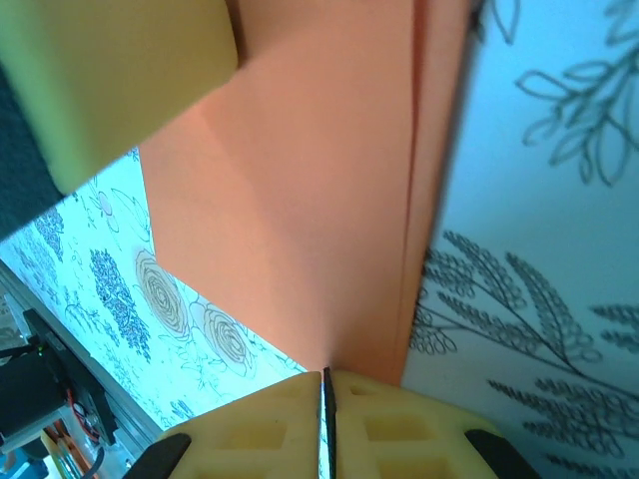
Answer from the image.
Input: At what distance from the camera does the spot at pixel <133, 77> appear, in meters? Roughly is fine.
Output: 0.05 meters
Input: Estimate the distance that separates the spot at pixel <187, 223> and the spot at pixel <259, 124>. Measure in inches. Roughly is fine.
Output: 2 inches
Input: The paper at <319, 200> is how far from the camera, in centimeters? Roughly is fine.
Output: 7 centimeters
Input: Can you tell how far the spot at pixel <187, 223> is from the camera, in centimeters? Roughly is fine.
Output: 11 centimeters
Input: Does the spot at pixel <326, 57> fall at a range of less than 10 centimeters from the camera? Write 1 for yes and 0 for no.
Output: 1
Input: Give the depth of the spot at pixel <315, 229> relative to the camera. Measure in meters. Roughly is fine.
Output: 0.08 meters
